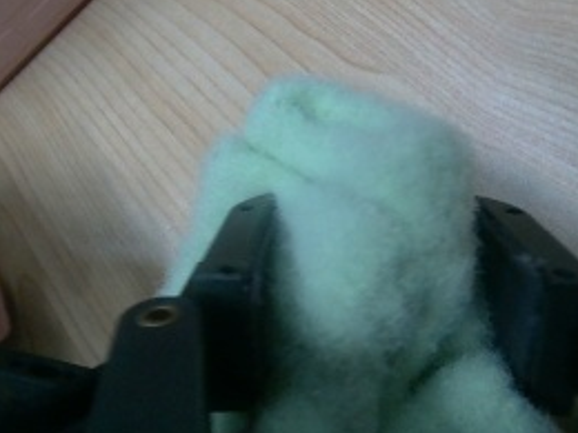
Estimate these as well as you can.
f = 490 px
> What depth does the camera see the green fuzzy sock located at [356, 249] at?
7.7 centimeters
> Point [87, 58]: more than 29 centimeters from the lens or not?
no
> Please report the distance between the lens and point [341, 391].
7.5 centimeters
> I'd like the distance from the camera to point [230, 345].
7.4 centimeters
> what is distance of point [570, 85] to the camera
11.2 centimeters
